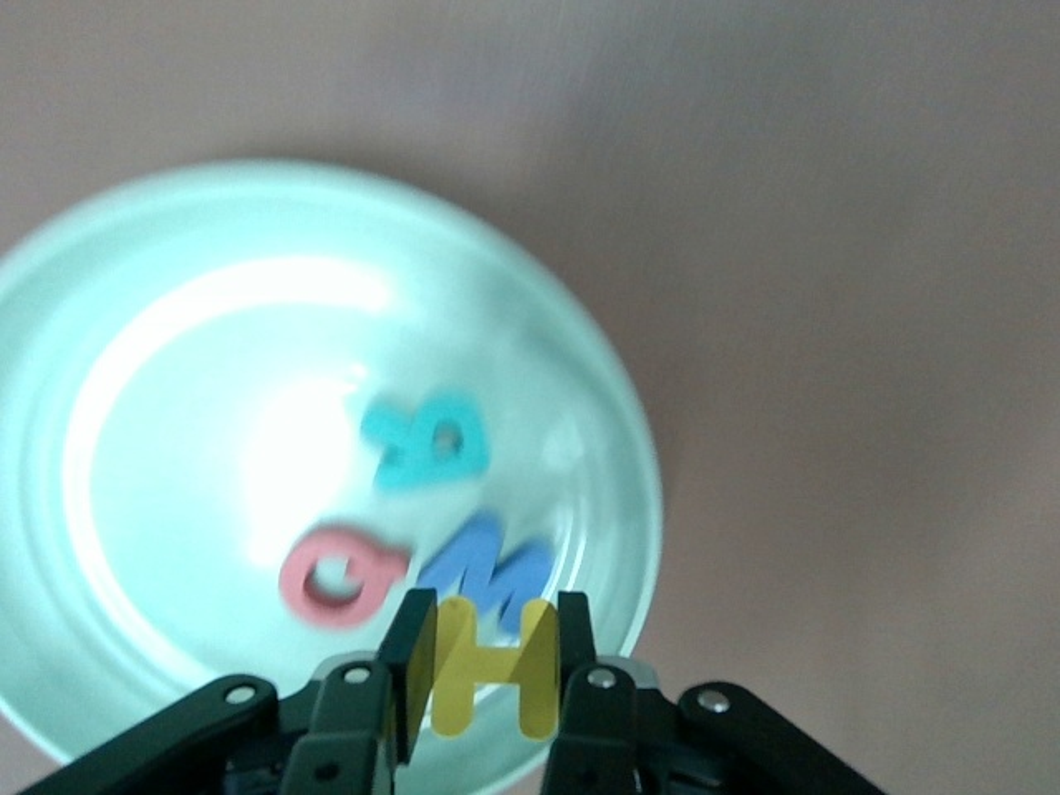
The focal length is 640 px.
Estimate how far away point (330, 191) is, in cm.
15.1
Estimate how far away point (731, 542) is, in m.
0.215
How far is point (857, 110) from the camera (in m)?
0.183
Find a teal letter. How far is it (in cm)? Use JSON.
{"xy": [428, 443], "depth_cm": 18.6}
